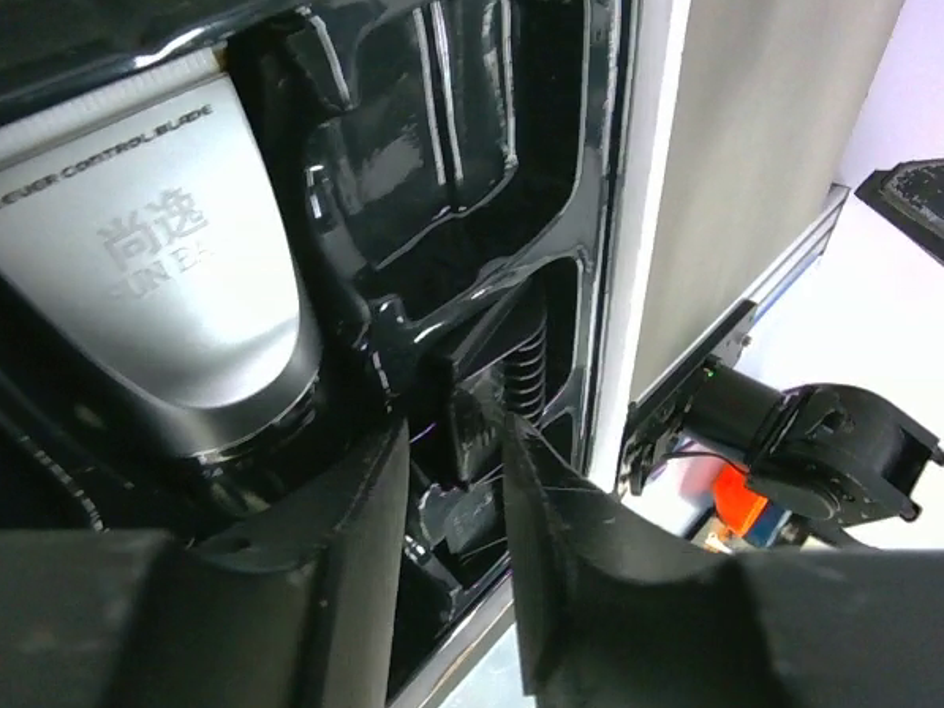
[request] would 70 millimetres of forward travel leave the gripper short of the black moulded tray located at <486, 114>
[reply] Nope.
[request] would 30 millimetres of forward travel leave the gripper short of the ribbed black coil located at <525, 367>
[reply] Nope.
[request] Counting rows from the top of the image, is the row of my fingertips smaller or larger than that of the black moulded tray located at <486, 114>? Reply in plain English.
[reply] The row number is larger for the fingertips.
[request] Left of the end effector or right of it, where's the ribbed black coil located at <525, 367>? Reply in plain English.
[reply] Right for the ribbed black coil located at <525, 367>.
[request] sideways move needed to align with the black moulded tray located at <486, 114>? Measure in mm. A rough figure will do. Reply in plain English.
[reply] About 6 millimetres right.
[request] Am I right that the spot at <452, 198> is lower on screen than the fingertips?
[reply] Nope.
